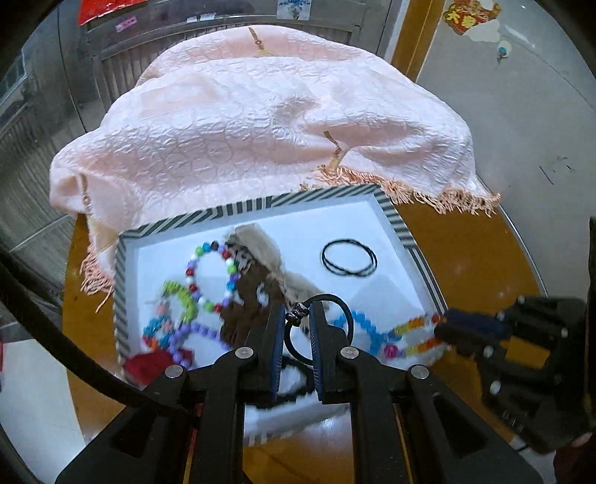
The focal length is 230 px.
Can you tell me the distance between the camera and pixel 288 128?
0.895 ft

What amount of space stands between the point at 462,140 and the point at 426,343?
1.096 ft

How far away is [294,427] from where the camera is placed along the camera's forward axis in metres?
0.155

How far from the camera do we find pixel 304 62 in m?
0.291

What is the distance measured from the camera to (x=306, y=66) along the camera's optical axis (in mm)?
292

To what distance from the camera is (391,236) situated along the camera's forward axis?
28.5cm

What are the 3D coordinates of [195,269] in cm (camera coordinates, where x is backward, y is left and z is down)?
(-23.0, 11.3, 2.1)

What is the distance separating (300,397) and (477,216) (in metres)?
0.458

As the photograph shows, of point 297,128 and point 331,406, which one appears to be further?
point 297,128

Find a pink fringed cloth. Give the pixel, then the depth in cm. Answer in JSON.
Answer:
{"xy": [261, 112], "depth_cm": 23.1}

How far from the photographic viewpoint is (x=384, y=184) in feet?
1.114

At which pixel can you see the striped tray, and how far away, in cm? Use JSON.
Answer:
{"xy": [320, 196], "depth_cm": 27.6}

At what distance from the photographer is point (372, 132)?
0.293 meters

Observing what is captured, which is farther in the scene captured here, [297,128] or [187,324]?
[297,128]

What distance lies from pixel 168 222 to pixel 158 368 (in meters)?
0.150

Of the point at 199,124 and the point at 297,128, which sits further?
the point at 297,128

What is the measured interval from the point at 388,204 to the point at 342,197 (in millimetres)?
61

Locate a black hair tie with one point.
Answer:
(335, 302)

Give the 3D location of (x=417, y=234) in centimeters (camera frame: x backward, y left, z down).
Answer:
(-30.8, -17.7, -2.3)

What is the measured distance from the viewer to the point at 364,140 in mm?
313
